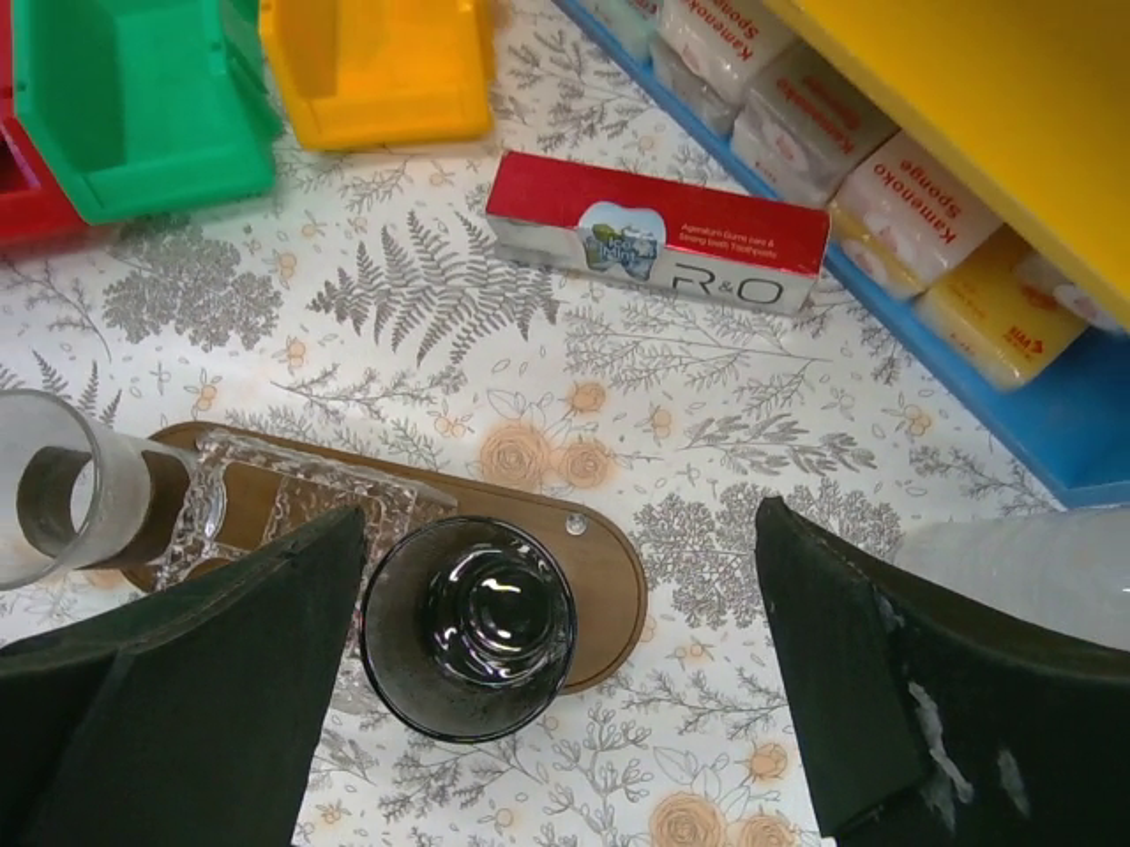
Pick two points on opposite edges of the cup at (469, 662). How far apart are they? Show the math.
Physical size ≈ 8.0 cm
Opposite edges: (469, 517), (469, 742)
Apparent size = 742 − 517 = 225 px
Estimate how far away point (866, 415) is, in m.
0.39
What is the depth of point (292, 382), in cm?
42.4
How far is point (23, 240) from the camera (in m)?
0.43
